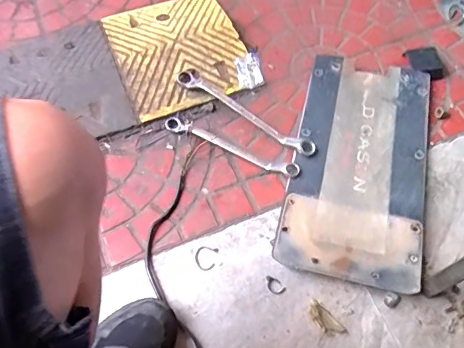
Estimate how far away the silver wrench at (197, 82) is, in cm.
82.0
